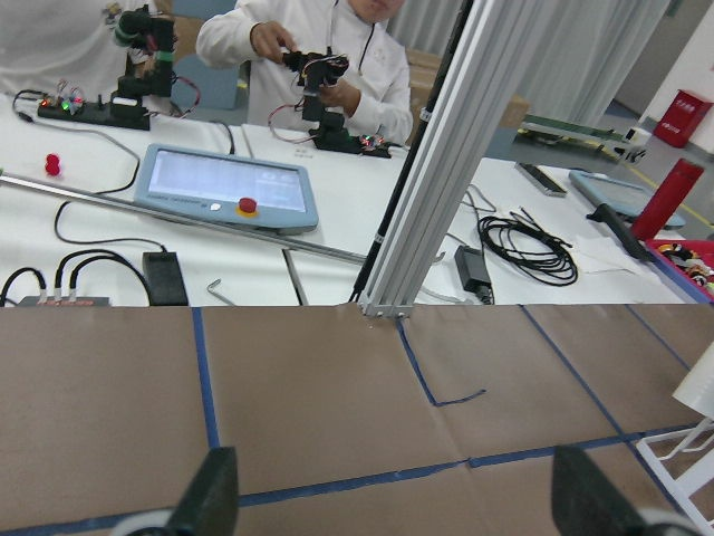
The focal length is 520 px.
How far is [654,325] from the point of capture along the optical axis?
867 mm

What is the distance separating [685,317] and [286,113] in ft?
3.269

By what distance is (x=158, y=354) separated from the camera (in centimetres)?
52.6

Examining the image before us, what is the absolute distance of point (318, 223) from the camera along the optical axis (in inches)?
37.11

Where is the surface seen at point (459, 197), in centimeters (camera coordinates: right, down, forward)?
(10.9, -8.0, 57.0)

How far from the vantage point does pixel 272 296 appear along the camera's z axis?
75.0 cm

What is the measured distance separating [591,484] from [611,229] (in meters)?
1.329

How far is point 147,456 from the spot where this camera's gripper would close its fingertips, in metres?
0.357

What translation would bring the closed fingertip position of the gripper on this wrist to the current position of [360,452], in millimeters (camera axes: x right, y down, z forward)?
(-11, 122, 349)

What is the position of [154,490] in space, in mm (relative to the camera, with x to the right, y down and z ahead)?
(-168, 180, 422)

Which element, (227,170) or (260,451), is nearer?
(260,451)

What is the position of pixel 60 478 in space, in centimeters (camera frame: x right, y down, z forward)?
(-23.6, 16.5, 40.8)

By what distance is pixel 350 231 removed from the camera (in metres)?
0.955

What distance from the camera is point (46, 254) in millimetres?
679

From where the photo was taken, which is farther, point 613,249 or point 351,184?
point 613,249

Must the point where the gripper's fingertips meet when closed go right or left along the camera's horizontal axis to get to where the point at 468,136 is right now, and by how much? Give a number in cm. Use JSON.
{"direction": "right", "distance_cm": 9.6}

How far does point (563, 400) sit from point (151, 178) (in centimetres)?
70.6

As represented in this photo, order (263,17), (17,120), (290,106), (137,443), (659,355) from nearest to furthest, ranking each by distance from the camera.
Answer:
(137,443), (659,355), (17,120), (290,106), (263,17)

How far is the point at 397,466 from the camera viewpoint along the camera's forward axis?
51.0 cm

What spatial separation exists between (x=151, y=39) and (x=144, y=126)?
163 millimetres

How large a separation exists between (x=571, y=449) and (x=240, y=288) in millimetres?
644

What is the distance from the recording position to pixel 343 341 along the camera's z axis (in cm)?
61.7

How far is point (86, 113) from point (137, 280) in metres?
0.495

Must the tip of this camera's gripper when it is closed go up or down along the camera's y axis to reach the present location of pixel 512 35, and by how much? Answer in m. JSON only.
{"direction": "up", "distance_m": 0.267}

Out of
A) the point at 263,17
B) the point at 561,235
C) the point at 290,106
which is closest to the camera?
the point at 561,235

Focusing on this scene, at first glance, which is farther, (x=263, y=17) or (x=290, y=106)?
(x=263, y=17)

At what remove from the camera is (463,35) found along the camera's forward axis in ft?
1.553
